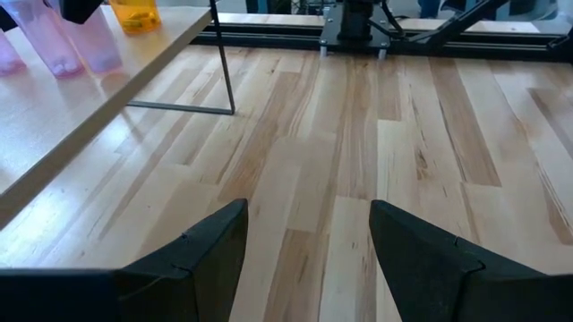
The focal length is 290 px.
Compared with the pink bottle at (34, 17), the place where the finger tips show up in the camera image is lower.
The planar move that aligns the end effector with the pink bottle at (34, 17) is 19 centimeters left and 8 centimeters up.
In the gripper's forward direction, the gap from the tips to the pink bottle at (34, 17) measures 13 centimeters.
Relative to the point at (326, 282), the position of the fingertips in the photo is higher.
